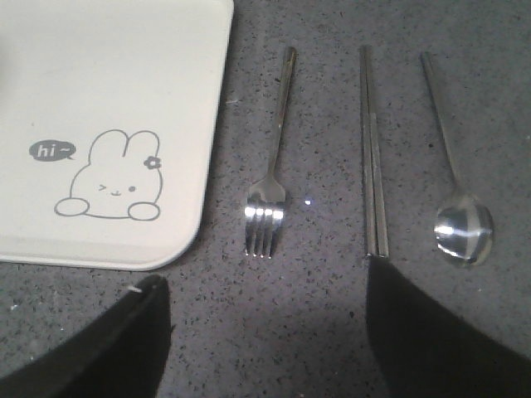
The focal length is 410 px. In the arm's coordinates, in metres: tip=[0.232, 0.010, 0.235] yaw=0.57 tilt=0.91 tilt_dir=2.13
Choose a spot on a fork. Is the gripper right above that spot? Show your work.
Fork: at (266, 195)
Spot straight below the gripper: (271, 369)
Error right in the image: about -0.001 m
Error up in the image: about 0.106 m
Image right, in the arm's axes = (cos(yaw), sin(yaw)) = (cos(0.57), sin(0.57)) = (0.842, 0.540)
Image up, in the arm's axes = (-sin(yaw), cos(yaw)) = (-0.540, 0.842)
Move = error right * image right + error up * image up = -0.001 * (0.842, 0.540) + 0.106 * (-0.540, 0.842) = (-0.058, 0.089) m
Target = tip + move = (0.232, 0.010) + (-0.058, 0.089) = (0.174, 0.099) m
Length of the move = sqrt((-0.058)^2 + 0.089^2) = 0.106 m
Lined up (within 0.02 m)? 0.106 >= 0.02, so no
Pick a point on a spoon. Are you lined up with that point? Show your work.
Spoon: at (463, 230)
Spot straight below the gripper: (271, 369)
Error right in the image: about 0.124 m
Error up in the image: about 0.081 m
Image right, in the arm's axes = (cos(yaw), sin(yaw)) = (cos(0.57), sin(0.57)) = (0.842, 0.540)
Image up, in the arm's axes = (-sin(yaw), cos(yaw)) = (-0.540, 0.842)
Move = error right * image right + error up * image up = 0.124 * (0.842, 0.540) + 0.081 * (-0.540, 0.842) = (0.061, 0.135) m
Target = tip + move = (0.232, 0.010) + (0.061, 0.135) = (0.293, 0.145) m
Length of the move = sqrt(0.061^2 + 0.135^2) = 0.148 m
Lined up (within 0.02 m)? 0.148 >= 0.02, so no
